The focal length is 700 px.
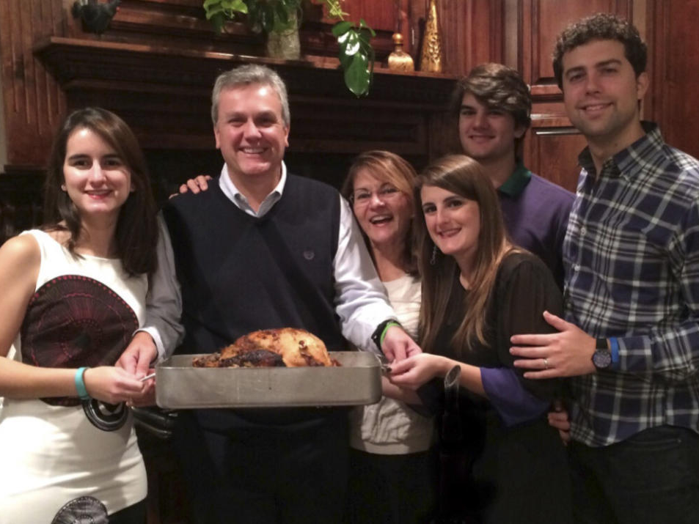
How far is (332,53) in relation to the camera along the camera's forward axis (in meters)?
3.09

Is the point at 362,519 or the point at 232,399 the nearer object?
the point at 232,399

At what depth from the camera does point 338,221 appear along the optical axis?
189cm

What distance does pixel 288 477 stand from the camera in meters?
1.71

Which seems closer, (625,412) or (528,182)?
(625,412)

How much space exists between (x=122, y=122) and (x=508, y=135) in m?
1.15

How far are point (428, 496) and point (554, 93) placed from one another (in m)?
2.14

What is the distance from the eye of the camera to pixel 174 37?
271 cm

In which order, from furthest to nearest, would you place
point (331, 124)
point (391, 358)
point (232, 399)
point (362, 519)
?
point (331, 124)
point (362, 519)
point (391, 358)
point (232, 399)

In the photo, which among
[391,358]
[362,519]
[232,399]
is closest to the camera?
[232,399]

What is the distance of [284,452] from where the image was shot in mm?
1702

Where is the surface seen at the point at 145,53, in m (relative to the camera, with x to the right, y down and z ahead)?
(-0.72, -0.74, 2.49)

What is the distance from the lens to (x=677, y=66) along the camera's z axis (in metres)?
3.06

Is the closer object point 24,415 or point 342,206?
point 24,415

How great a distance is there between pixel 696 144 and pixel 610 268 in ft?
5.92

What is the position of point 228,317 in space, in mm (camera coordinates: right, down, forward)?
(-304, 140, 1768)

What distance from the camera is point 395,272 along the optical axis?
201cm

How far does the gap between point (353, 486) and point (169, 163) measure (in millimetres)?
1541

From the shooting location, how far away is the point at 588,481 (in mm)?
1721

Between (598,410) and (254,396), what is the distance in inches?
31.6

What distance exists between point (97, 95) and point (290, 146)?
2.70 ft

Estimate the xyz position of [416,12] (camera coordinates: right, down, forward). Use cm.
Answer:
(31, -117, 329)

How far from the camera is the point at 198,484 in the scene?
68.1 inches
